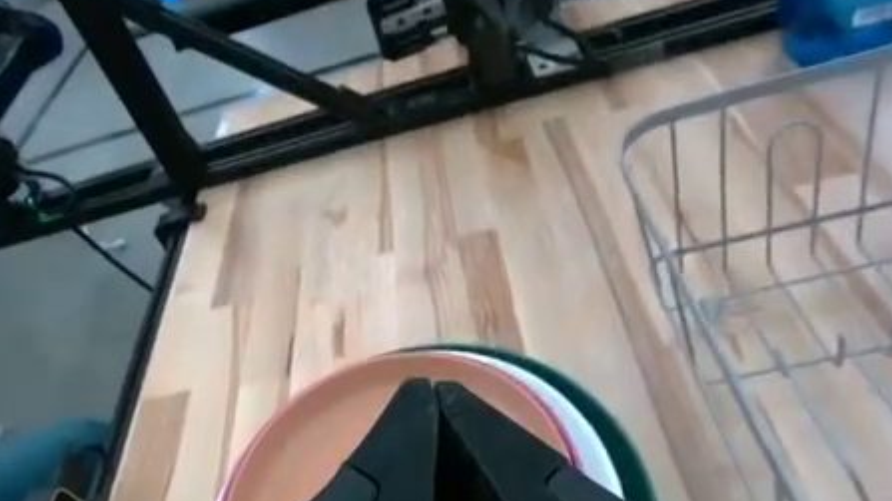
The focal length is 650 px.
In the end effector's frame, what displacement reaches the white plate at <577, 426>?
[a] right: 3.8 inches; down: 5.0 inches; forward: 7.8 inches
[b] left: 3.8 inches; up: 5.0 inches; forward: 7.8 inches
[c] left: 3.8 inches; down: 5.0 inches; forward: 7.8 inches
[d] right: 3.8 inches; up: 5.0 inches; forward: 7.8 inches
[a] right: 3.8 inches; down: 5.0 inches; forward: 7.8 inches
